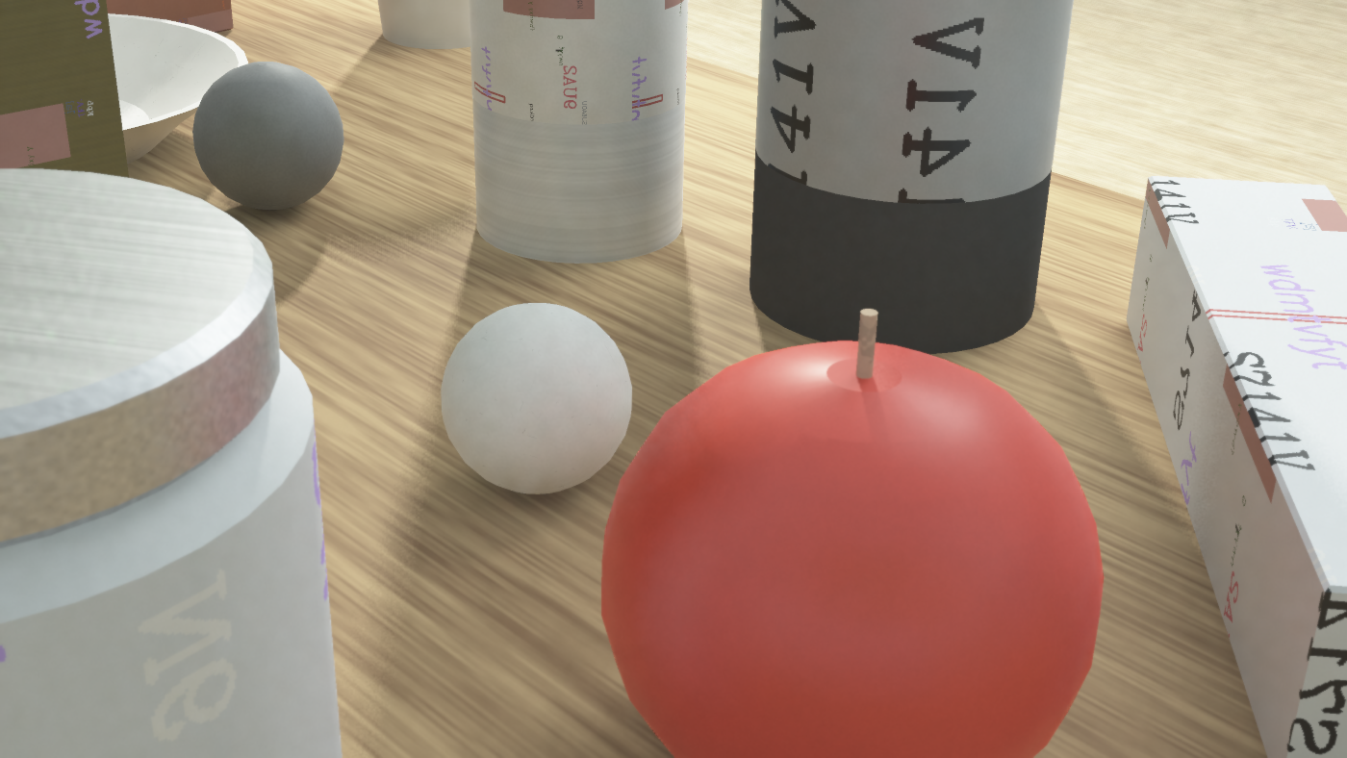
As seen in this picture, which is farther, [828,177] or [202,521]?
[828,177]

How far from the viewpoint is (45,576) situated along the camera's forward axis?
0.555 feet

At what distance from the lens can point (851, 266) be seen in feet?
1.370

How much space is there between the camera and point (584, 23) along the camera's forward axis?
0.442 m

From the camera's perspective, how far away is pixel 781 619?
0.232 meters

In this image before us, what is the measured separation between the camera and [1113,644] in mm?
316

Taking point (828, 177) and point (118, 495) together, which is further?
point (828, 177)

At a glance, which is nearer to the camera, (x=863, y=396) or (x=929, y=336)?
(x=863, y=396)

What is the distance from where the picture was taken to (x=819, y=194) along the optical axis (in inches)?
16.32

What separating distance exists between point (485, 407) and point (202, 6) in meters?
0.387

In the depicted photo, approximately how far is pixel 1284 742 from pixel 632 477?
4.55 inches

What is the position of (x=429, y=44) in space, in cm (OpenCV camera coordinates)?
(-9.4, -12.9, 65.8)

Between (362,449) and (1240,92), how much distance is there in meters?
2.821

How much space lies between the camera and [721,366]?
417mm

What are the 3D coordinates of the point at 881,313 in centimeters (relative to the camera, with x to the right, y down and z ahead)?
(5.1, -1.6, 42.0)

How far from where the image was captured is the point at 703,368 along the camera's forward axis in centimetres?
41.5

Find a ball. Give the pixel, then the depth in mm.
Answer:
(536, 398), 336 mm

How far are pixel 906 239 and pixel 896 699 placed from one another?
19.7 cm
